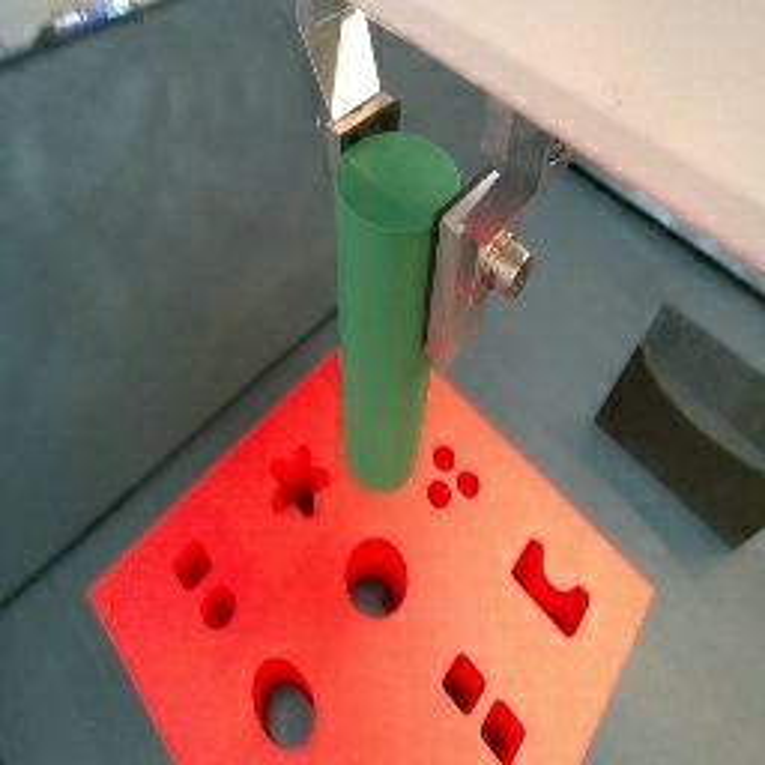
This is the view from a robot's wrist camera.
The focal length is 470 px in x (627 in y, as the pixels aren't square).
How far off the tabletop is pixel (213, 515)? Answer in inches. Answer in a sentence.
Its height is 2.0 in.
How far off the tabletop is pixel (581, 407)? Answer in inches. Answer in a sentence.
It's 0.0 in up.
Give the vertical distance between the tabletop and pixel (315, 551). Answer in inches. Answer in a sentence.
It's 2.0 in up.
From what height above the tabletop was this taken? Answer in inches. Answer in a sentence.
The camera is at 12.3 in.
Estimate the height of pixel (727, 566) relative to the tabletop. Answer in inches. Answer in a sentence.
Its height is 0.0 in.
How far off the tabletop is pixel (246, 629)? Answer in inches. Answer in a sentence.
It's 1.9 in up.
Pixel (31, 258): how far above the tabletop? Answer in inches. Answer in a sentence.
Its height is 4.0 in.
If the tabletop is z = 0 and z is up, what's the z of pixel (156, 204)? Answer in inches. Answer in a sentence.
Its height is 3.8 in.
